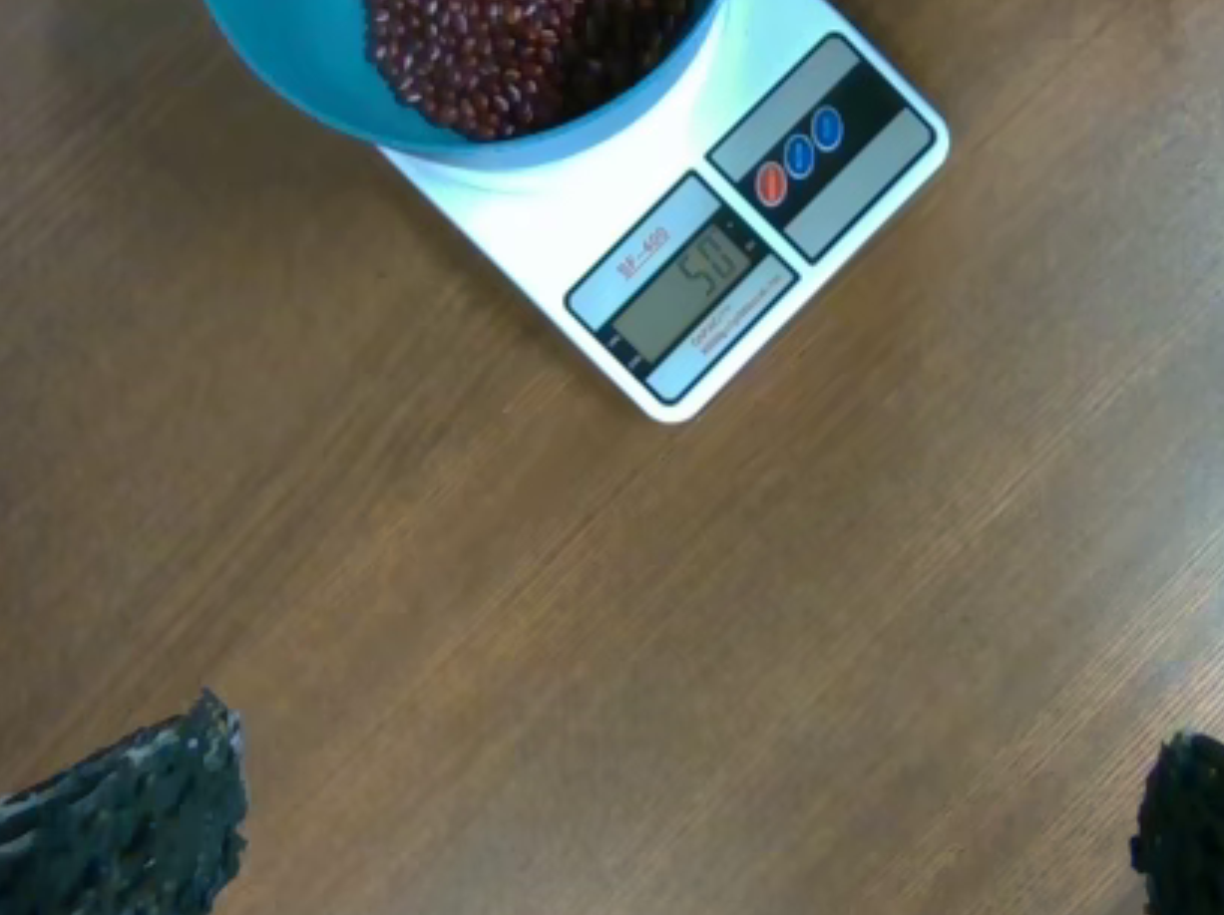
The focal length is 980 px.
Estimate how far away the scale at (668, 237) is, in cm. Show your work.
Physical span ~ 15.3 cm
Opposite edges: (526, 296), (822, 0)
Span in pixels = sqrt((822 - 526)**2 + (296 - 0)**2) = 419 px
Depth = focal length * physical span / span in pixels = 980 * 15.3 / 419 = 35.8 cm
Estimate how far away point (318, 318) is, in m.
0.372
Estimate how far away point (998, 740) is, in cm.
35.3
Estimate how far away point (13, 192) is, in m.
0.380
